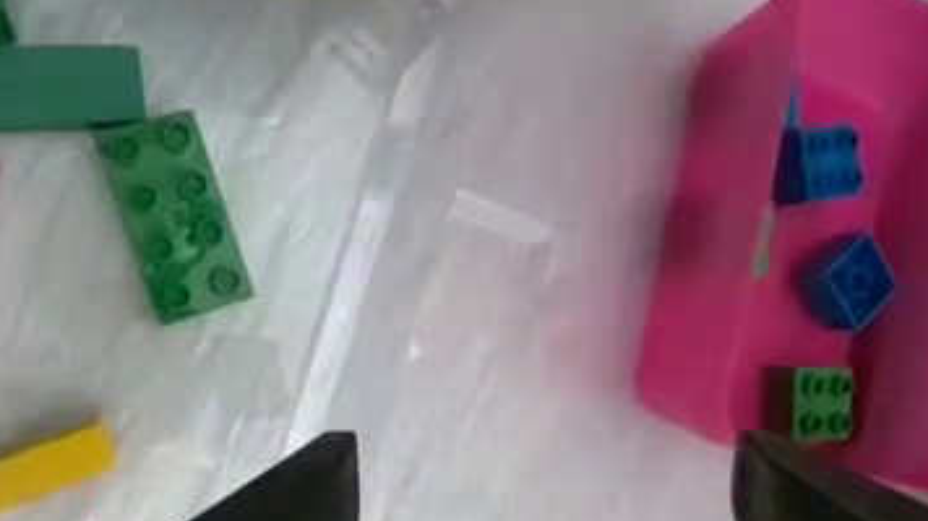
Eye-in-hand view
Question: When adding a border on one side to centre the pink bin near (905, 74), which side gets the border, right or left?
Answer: right

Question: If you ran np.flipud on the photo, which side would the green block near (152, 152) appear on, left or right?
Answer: left

